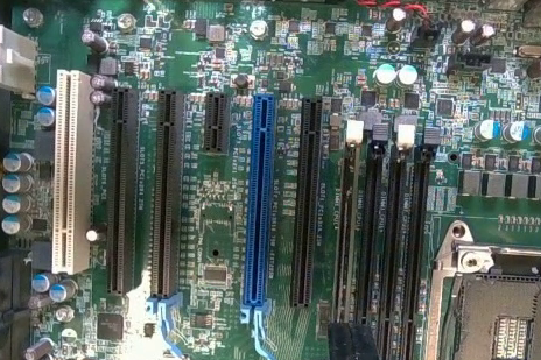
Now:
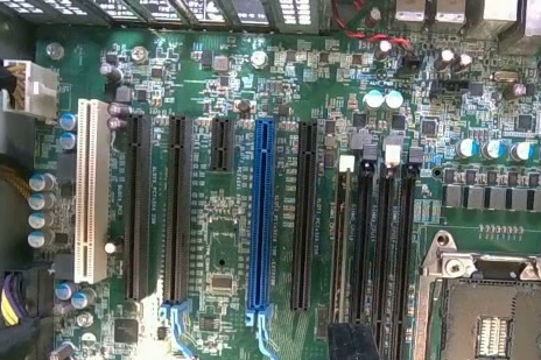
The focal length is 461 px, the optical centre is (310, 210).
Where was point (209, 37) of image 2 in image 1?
[203, 4]
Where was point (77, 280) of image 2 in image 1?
[55, 270]
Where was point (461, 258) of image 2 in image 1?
[478, 251]
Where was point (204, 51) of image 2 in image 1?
[198, 20]
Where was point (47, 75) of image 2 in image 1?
[23, 43]
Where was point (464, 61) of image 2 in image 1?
[486, 32]
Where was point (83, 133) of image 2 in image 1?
[62, 108]
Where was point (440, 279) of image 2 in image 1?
[454, 274]
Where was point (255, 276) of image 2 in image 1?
[252, 269]
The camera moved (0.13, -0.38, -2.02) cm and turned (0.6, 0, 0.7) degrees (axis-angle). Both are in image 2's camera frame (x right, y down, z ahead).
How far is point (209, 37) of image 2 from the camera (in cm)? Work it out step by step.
Match in image 1: (203, 4)
Lens distortion: small
With the camera's turn undone = (203, 4) rotated by (-0.6, 0, -0.7) degrees = (201, 11)
Parallax in y = 11 − 37 = -26 px
Pixels from centre = 11 − 210 = -199 px
Depth = (focal length × move down − pixels from centre × move ahead) ÷ parallax = (461 × (-0.38) − (-199) × (-2.02)) ÷ (-26) = (-175.18 − 401.98) ÷ (-26) = -577.16 ÷ (-26) = 22.2 cm
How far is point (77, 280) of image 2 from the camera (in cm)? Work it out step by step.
Match in image 1: (55, 270)
Lens distortion: small
With the camera's turn undone = (55, 270) rotated by (-0.6, 0, -0.7) degrees = (55, 278)
Parallax in x = 55 − 77 = -22 px
Pixels from centre = 55 − 310 = -255 px
Depth = (focal length × move right − pixels from centre × move ahead) ÷ parallax = (461 × 0.13 − (-255) × (-2.02)) ÷ (-22) = (59.93 − 515.1) ÷ (-22) = -455.17 ÷ (-22) = 20.7 cm
